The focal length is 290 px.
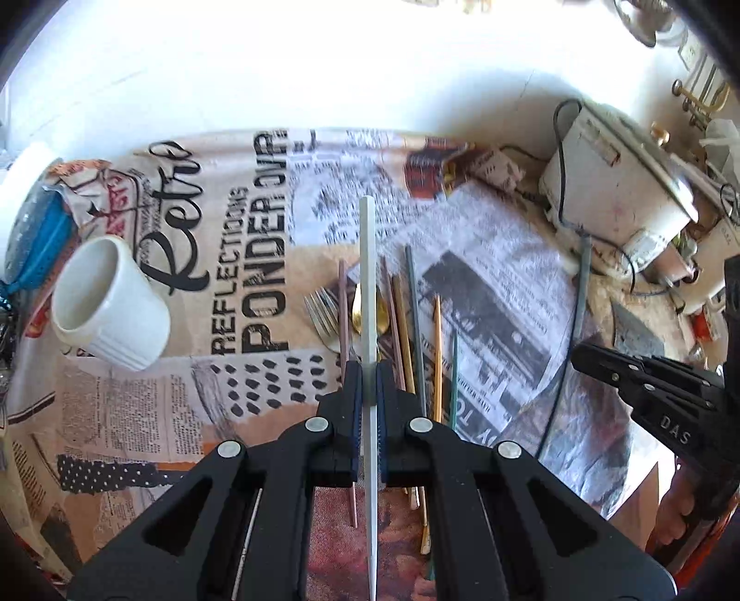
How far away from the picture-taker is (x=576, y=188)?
0.30 m

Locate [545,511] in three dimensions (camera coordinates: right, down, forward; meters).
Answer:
(0.043, 0.053, 0.045)

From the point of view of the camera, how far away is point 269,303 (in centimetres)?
24.6

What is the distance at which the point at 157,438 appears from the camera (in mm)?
167

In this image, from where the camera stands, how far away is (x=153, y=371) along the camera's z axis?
193 millimetres

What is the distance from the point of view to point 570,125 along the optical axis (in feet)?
1.01

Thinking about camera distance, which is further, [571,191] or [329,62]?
[571,191]

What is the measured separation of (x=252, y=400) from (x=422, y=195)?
310 millimetres

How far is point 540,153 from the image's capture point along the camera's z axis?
0.40 metres

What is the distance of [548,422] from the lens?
9.03 inches

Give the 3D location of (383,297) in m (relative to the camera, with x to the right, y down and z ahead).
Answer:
(0.012, 0.000, 0.268)

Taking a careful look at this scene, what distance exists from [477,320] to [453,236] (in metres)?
0.11

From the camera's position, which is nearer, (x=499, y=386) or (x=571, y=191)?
(x=499, y=386)

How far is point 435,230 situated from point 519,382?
194mm

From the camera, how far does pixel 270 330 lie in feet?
0.77

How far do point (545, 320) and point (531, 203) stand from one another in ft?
0.74

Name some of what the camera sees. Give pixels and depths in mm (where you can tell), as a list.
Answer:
- white ribbed ceramic cup (109, 303)
- silver fork (322, 315): 249 mm
- white chopstick (368, 259): 126 mm
- gold spoon (356, 316)
- newspaper-print cloth (139, 416): 170 mm

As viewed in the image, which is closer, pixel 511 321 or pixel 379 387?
pixel 379 387
